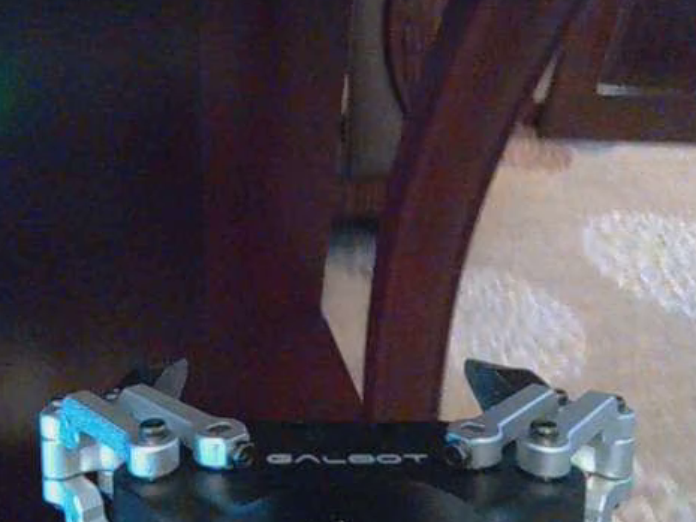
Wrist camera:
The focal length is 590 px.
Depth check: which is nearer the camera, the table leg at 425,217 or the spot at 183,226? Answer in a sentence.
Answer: The table leg at 425,217 is closer to the camera.
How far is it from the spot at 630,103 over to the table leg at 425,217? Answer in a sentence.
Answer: I'd say 171.0 centimetres.
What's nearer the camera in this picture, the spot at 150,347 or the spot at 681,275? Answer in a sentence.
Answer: It's the spot at 150,347.
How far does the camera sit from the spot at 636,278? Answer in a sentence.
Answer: The depth is 127.8 centimetres.
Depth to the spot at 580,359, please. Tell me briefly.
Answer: 105.1 centimetres from the camera.
